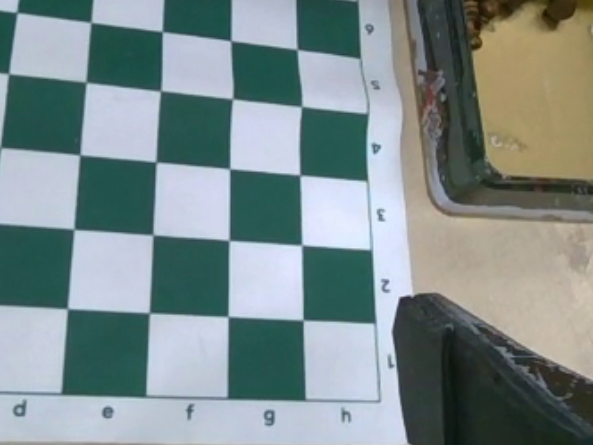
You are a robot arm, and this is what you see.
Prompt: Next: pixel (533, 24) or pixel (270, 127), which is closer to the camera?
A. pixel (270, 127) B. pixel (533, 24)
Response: A. pixel (270, 127)

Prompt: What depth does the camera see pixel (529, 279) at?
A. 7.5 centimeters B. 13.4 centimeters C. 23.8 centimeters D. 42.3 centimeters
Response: D. 42.3 centimeters

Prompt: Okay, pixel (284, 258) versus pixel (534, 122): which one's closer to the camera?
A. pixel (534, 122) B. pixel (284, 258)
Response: B. pixel (284, 258)

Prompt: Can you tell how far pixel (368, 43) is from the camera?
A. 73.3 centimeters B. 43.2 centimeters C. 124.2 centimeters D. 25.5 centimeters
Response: B. 43.2 centimeters

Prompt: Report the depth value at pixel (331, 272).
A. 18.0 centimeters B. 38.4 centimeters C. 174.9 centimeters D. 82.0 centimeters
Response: B. 38.4 centimeters

